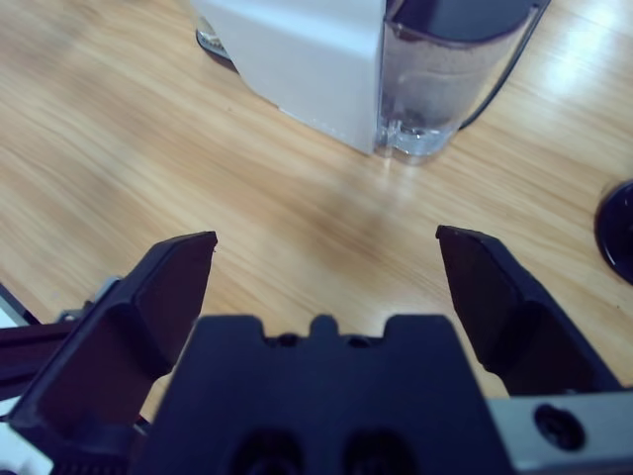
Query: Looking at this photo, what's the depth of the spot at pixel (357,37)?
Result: 18.2 cm or so.
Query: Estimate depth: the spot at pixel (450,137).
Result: I'd say 27.5 cm.
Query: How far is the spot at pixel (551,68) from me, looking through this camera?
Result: It's roughly 31.1 cm from the lens.
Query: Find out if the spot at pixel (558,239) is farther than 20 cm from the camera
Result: Yes
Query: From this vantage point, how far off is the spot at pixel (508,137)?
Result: Around 30.9 cm.
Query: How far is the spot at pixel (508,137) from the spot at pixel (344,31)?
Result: It comes to 22.1 cm.
